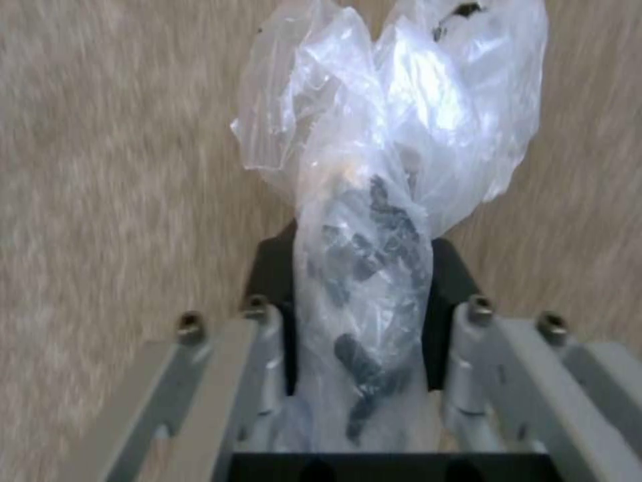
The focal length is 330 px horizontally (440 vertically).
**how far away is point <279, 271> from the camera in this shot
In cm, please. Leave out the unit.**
10.3

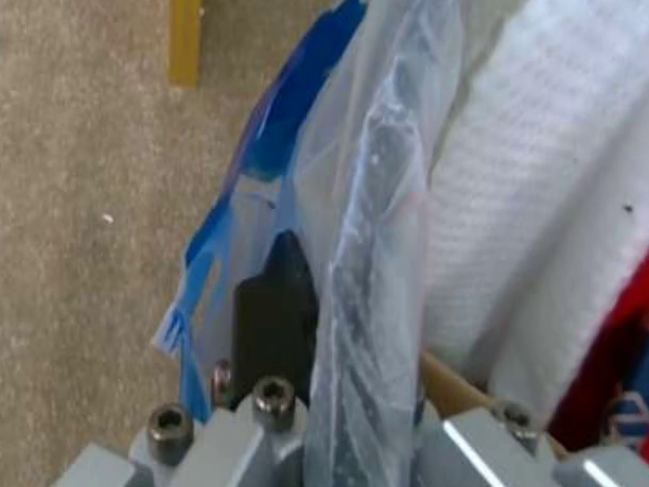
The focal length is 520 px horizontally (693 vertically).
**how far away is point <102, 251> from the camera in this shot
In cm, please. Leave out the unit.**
38.6

